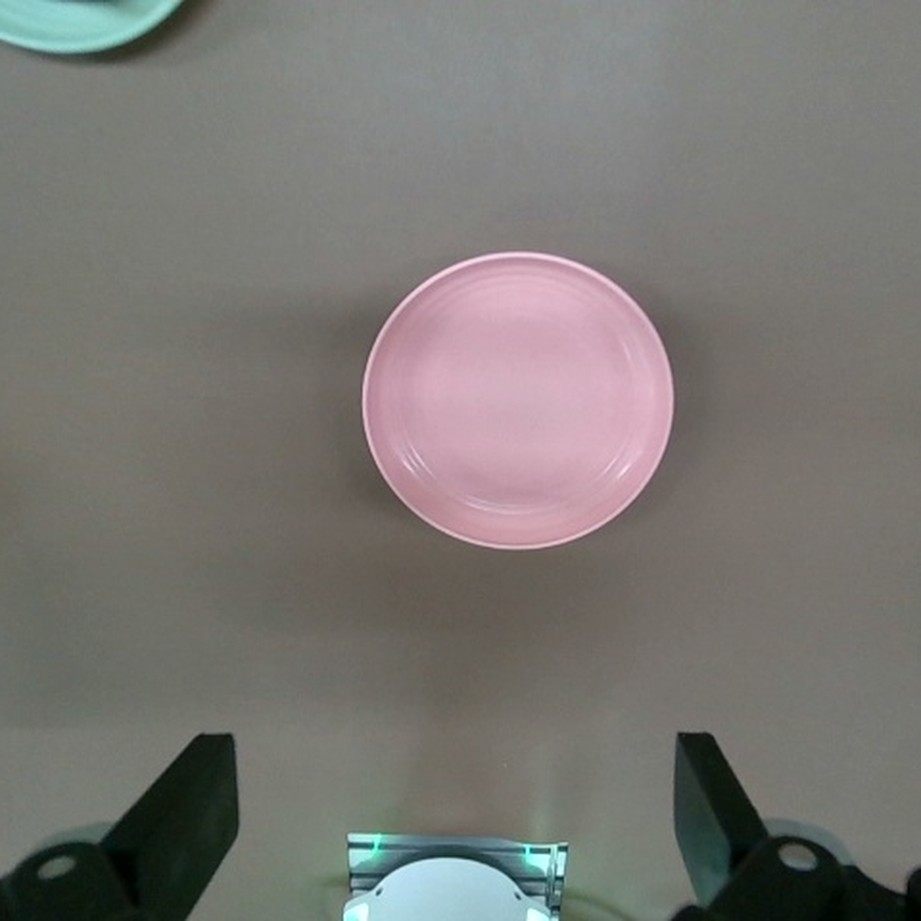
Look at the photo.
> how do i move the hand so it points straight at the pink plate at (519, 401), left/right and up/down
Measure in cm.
Right 1.9 centimetres and up 7.7 centimetres
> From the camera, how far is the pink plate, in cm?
49.6 centimetres
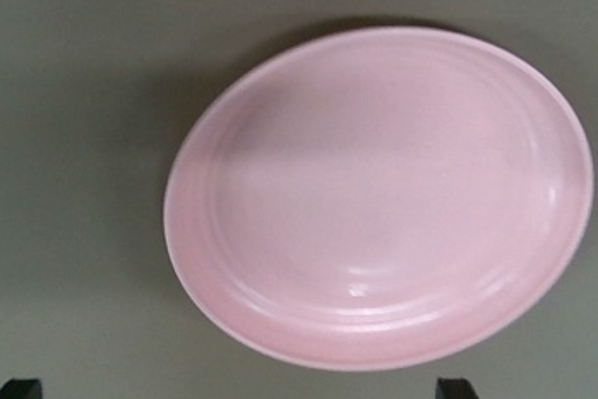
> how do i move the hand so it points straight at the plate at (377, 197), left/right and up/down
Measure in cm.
Right 5.6 centimetres and up 2.1 centimetres
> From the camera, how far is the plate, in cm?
32.5 centimetres
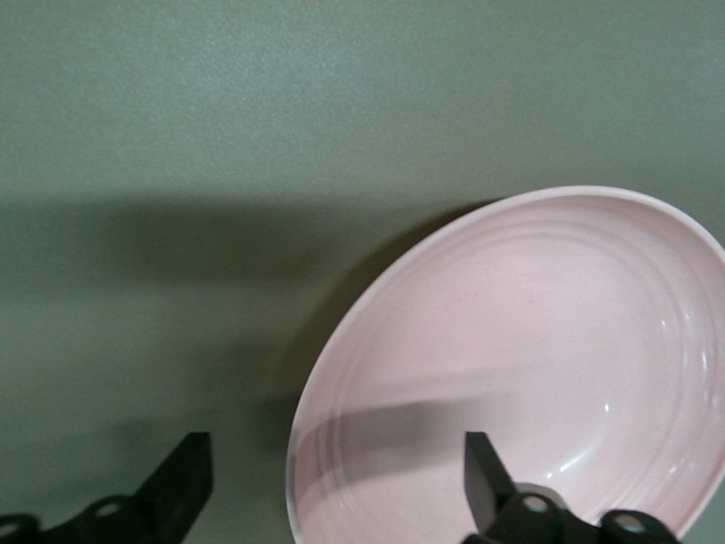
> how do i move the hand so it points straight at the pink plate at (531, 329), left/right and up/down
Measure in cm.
Right 7.7 centimetres and up 4.0 centimetres
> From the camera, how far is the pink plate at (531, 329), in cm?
17.5 centimetres
